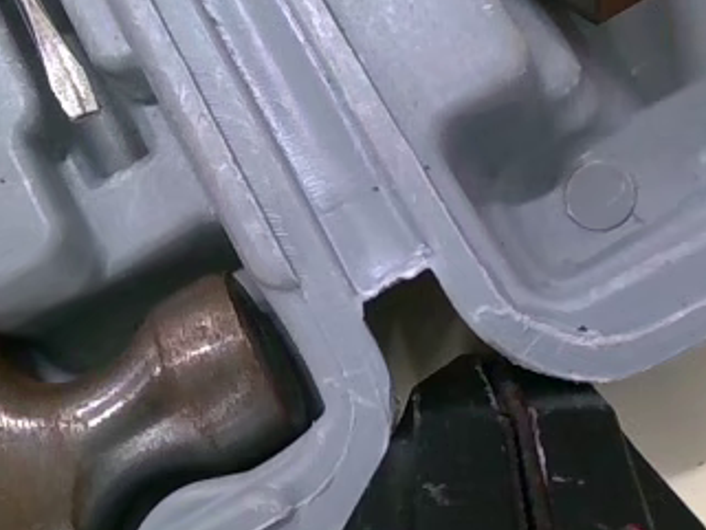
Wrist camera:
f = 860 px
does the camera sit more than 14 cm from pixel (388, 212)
No
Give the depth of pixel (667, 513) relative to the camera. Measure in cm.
It's roughly 6.8 cm from the lens.
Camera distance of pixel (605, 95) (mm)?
The camera is 94 mm from pixel (605, 95).
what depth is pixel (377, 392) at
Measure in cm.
Its depth is about 8.2 cm.
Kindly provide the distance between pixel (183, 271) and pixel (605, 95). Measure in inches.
Looks like 2.0 in.
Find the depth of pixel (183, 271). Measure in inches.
Around 3.9 in.
